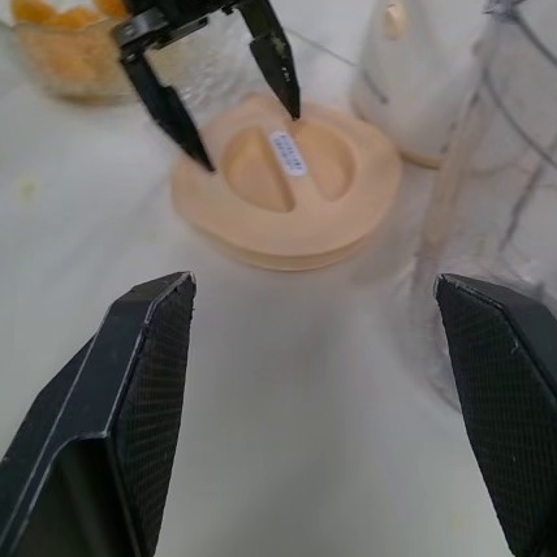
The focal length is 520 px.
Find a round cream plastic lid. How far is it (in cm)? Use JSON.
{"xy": [299, 191], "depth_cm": 29.4}
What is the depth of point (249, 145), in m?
0.323
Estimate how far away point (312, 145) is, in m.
0.325
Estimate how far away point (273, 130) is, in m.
0.322
